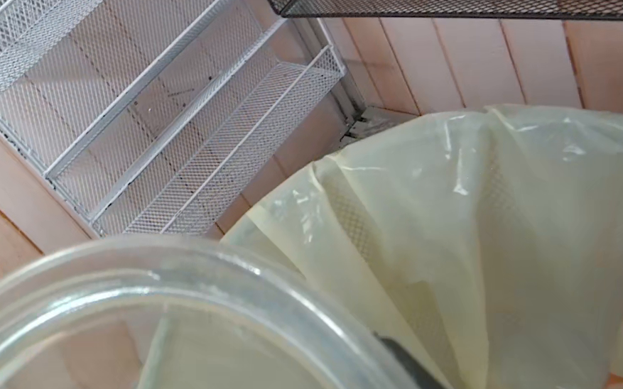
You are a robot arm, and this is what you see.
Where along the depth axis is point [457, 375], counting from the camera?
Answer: approx. 33.8 cm
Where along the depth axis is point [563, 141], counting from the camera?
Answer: approx. 25.6 cm
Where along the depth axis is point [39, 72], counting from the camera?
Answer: approx. 43.2 cm
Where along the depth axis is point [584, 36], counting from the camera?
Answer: approx. 52.7 cm
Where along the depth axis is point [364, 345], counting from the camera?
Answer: approx. 9.9 cm
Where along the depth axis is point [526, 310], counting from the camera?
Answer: approx. 32.3 cm
